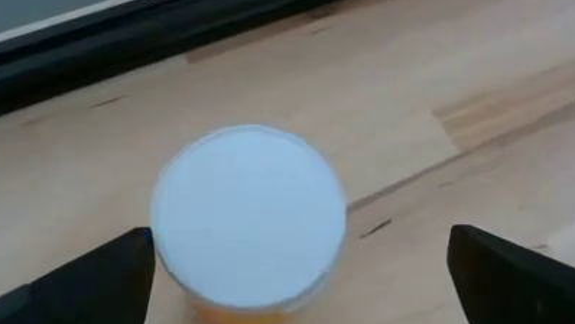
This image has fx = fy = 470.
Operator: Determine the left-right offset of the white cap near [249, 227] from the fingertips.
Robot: left: 1.3 cm
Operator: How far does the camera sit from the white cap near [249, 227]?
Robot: 10.6 cm
